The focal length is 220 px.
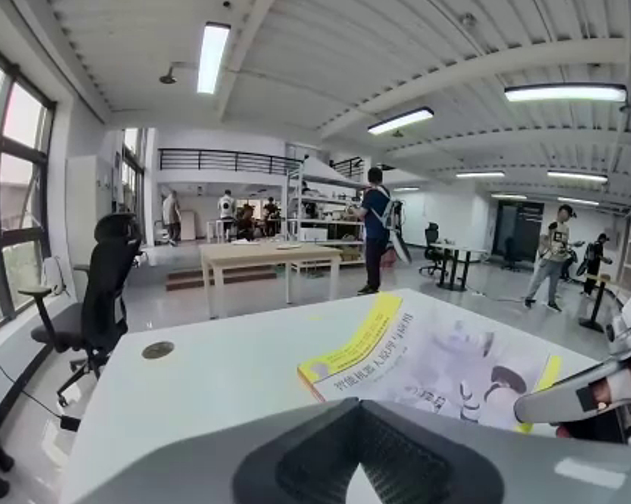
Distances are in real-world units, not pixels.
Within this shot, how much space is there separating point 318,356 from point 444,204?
21.039 feet

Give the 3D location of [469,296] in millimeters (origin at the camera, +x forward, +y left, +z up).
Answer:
(2967, -2458, -642)

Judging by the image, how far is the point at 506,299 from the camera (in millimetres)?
2784

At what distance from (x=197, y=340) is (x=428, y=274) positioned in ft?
15.952

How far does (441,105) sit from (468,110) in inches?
16.99

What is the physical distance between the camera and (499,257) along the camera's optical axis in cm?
525.0

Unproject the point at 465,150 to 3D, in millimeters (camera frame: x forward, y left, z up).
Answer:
(4077, -3134, 2361)

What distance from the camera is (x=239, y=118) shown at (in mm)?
3811

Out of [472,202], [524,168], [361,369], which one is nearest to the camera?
[361,369]

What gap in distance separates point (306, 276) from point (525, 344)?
11.974 feet

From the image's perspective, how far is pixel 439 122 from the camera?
10.949ft

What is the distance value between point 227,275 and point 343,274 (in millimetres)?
2083

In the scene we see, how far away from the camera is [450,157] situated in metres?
4.686

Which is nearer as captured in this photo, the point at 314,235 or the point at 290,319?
the point at 290,319

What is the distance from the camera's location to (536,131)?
7.721 ft

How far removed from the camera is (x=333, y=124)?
399.8 centimetres

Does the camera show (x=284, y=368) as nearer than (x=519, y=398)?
No

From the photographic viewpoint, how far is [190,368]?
0.954 feet

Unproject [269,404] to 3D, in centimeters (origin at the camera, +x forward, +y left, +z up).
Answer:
(22.7, 6.1, -17.8)

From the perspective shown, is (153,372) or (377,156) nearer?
(153,372)

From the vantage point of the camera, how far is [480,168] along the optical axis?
4.745 metres

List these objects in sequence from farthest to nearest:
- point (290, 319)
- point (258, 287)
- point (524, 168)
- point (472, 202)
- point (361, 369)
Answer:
point (472, 202)
point (524, 168)
point (258, 287)
point (290, 319)
point (361, 369)

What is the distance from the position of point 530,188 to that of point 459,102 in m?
4.445
